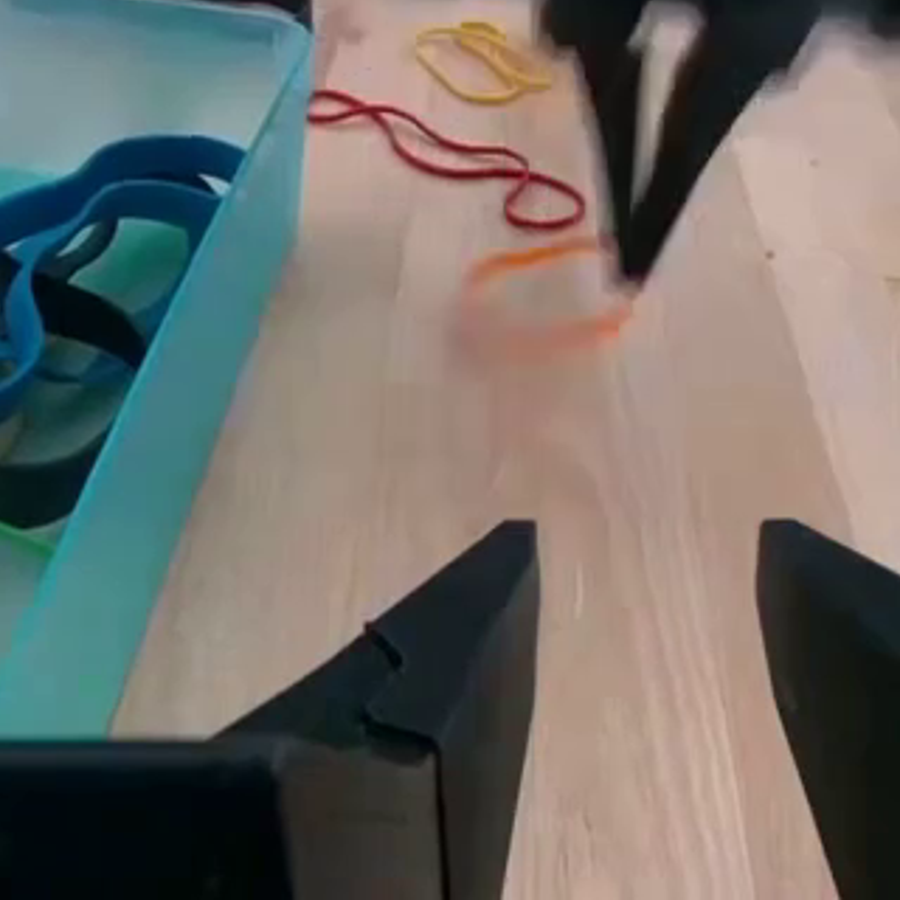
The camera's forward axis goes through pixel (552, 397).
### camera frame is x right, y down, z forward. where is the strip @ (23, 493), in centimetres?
(-12.1, 2.2, 20.7)

